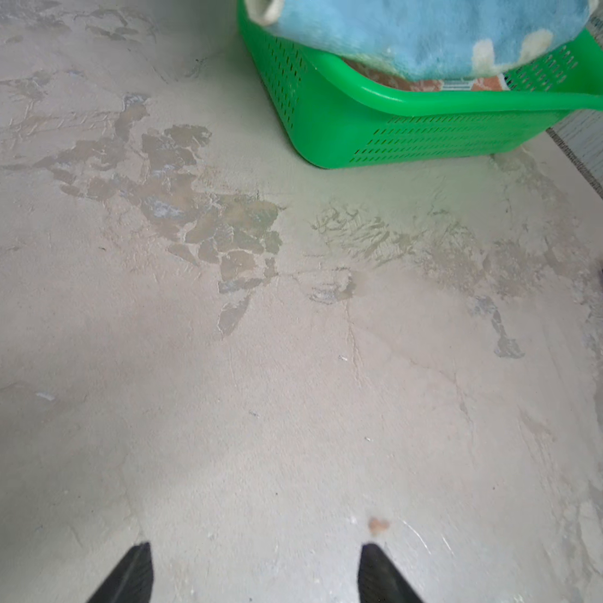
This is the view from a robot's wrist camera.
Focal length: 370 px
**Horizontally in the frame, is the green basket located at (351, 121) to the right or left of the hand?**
right

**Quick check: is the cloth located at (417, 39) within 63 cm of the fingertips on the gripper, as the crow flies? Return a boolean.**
true

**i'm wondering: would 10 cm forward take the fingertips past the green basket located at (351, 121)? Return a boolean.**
false

